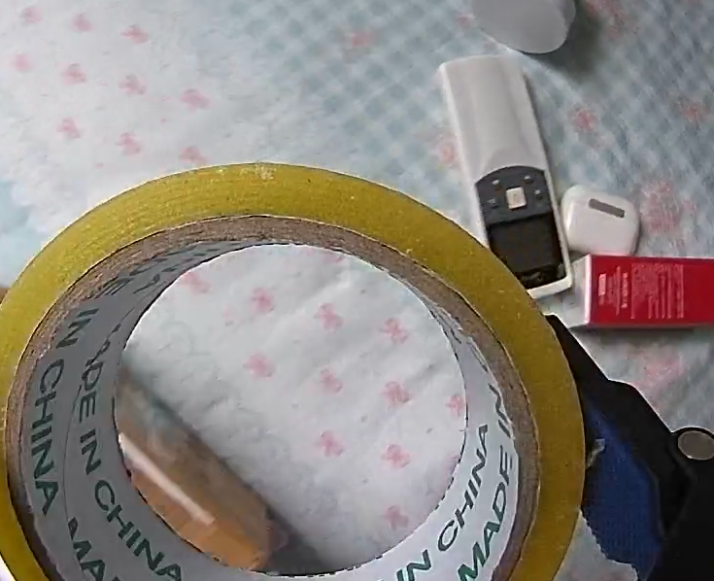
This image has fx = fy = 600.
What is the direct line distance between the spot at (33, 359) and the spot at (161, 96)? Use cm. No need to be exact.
30 cm
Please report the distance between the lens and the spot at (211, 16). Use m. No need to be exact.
0.36 m
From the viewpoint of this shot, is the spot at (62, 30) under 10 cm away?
no
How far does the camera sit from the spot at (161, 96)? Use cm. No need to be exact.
34 cm
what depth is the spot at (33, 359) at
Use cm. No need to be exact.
8 cm
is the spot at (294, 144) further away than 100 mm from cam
yes
